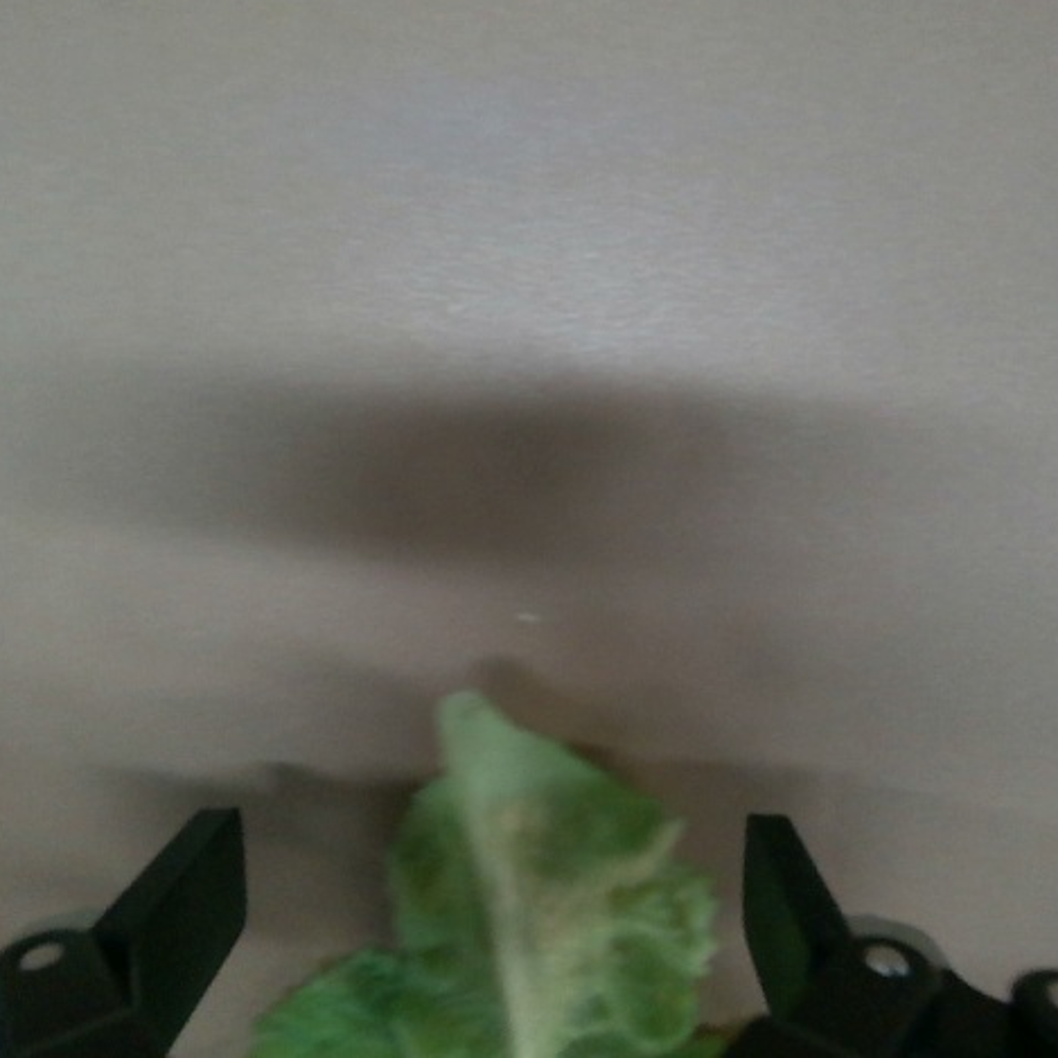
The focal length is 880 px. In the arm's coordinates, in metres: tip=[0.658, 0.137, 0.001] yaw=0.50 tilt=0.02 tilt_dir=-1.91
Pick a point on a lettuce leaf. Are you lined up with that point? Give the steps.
Lettuce leaf: pixel (522, 926)
Where the gripper would land: (502, 838)
Offset right in the picture: about 0.003 m
Offset up in the picture: about -0.011 m
Picture right, in the arm's axes = (cos(yaw), sin(yaw)) = (cos(0.50), sin(0.50)) = (0.878, 0.479)
Picture up, in the arm's axes = (-sin(yaw), cos(yaw)) = (-0.479, 0.878)
Move = offset right * picture right + offset up * picture up = 0.003 * (0.878, 0.479) + (-0.011) * (-0.479, 0.878) = (0.008, -0.008) m
Target = tip + move = (0.658, 0.137) + (0.008, -0.008) = (0.666, 0.129) m
Distance to move = sqrt(0.008^2 + (-0.008)^2) = 0.011 m
Lined up (within 0.02 m)? 0.011 < 0.02, so yes
